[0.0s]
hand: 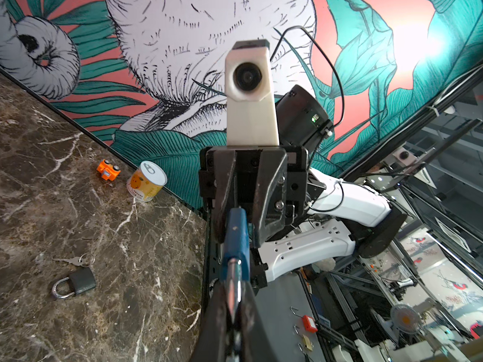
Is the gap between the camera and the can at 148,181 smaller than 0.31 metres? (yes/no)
no
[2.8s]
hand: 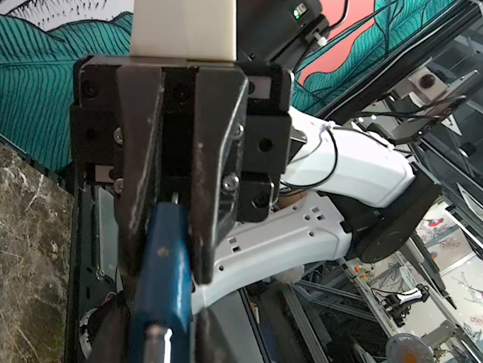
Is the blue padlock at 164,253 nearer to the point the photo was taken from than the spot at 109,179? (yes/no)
yes
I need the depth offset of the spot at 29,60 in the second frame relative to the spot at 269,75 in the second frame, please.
0.350 metres
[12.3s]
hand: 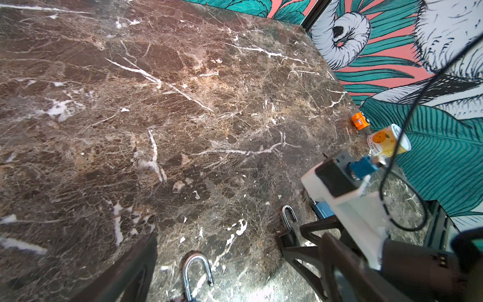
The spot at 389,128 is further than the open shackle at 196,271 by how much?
0.259 metres
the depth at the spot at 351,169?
0.153 metres
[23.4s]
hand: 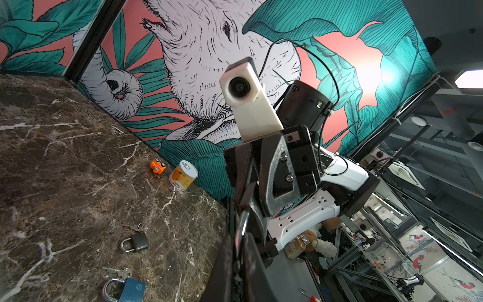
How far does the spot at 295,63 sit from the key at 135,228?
0.679 metres
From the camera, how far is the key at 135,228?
0.370 metres
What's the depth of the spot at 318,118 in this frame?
0.239 metres
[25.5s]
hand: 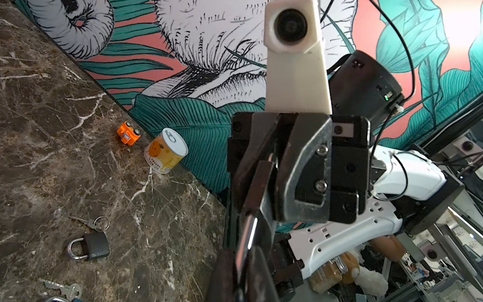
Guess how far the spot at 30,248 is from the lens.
0.307 metres
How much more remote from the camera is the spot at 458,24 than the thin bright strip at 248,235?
0.500 metres
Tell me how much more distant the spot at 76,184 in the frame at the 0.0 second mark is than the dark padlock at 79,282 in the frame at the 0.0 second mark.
0.104 metres
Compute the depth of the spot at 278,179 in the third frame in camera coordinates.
0.296 metres
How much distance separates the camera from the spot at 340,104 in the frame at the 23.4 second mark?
0.675 metres
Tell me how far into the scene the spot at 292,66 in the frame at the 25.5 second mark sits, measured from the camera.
0.180 metres
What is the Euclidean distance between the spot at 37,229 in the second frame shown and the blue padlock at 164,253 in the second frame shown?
0.476 metres
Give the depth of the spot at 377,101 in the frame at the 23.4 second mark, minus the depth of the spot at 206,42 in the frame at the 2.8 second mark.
0.513 metres
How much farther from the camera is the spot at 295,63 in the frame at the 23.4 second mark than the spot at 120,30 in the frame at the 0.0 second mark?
0.149 metres
